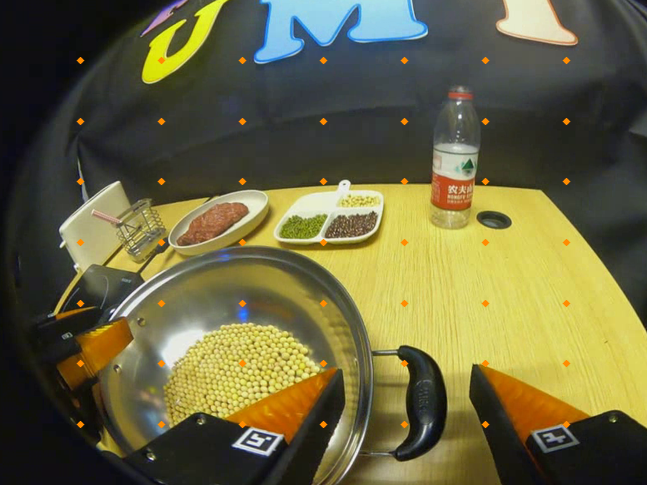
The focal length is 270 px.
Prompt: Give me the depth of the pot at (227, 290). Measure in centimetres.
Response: 26.2 centimetres

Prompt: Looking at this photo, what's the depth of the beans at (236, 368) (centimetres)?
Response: 21.4 centimetres

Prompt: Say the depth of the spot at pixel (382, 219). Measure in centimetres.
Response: 41.2 centimetres

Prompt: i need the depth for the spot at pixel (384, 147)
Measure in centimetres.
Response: 49.3 centimetres

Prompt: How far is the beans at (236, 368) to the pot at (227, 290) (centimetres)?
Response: 8.8 centimetres

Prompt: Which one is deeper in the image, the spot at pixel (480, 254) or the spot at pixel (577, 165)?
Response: the spot at pixel (577, 165)

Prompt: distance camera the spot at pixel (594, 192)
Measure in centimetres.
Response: 33.1 centimetres

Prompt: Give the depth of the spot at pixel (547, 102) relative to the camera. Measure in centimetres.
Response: 30.2 centimetres

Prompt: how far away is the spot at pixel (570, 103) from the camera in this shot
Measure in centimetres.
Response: 27.5 centimetres

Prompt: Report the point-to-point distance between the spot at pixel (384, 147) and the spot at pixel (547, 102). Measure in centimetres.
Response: 34.7 centimetres

